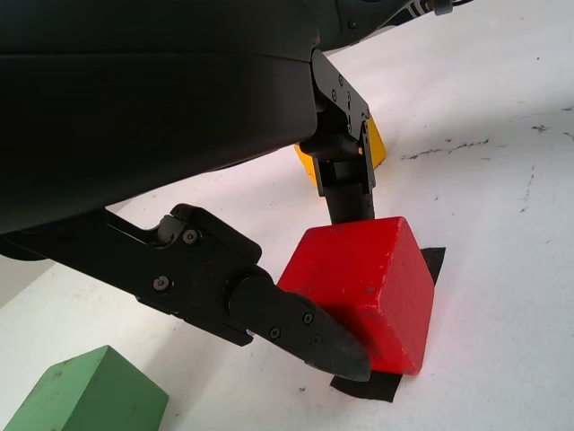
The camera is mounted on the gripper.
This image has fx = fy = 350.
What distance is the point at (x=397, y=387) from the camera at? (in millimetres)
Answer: 138 millimetres from the camera.
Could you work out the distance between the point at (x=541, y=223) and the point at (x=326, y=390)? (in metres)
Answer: 0.129 metres
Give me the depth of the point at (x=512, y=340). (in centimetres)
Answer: Maybe 13.3 centimetres.
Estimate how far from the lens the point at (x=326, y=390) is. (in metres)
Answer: 0.152 metres or so.
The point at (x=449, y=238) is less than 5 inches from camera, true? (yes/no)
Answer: no
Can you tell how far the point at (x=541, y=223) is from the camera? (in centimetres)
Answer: The point at (x=541, y=223) sits about 16.8 centimetres away.
